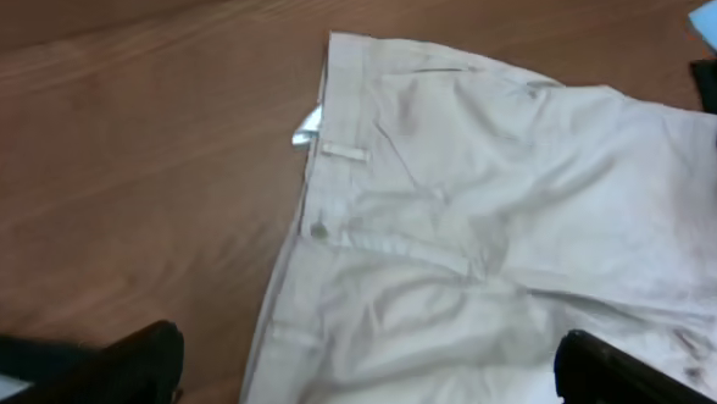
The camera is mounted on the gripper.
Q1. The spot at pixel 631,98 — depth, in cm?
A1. Roughly 46.7 cm.

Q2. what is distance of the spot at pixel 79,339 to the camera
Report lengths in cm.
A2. Roughly 35.5 cm.

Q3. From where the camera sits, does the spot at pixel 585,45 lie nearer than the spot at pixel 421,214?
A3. No.

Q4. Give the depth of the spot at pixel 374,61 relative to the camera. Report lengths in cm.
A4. Roughly 42.4 cm.

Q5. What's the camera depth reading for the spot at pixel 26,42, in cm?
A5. Roughly 39.6 cm.

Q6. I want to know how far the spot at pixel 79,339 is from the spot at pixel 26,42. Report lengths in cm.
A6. Roughly 29.2 cm.

